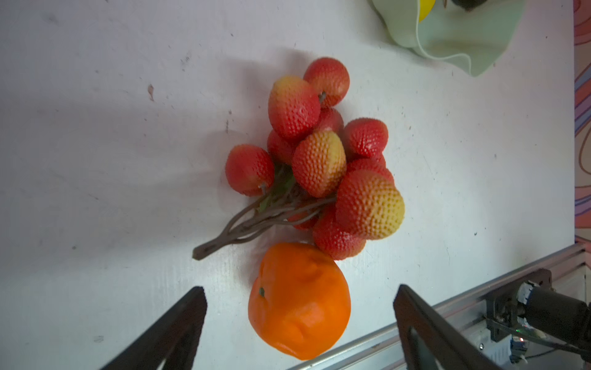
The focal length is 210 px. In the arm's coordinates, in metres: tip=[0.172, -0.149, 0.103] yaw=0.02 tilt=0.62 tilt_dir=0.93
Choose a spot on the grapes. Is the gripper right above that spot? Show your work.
Grapes: pixel (319, 160)
Where the gripper would land: (251, 246)
Gap right in the picture ≈ 0.026 m
Gap up in the picture ≈ 0.062 m
Picture right, in the arm's axes = (cos(yaw), sin(yaw)) = (cos(0.02), sin(0.02)) = (1.000, 0.020)
Picture up, in the arm's axes = (-sin(yaw), cos(yaw)) = (-0.020, 1.000)
Move = gap right × picture right + gap up × picture up = 0.026 × (1.000, 0.020) + 0.062 × (-0.020, 1.000) = (0.025, 0.063) m
Target = tip + move = (0.172, -0.149) + (0.025, 0.063) = (0.197, -0.086) m
Distance to move = √(0.025² + 0.063²) = 0.068 m
Lined up (within 0.02 m)? 0.068 ≥ 0.02, so no
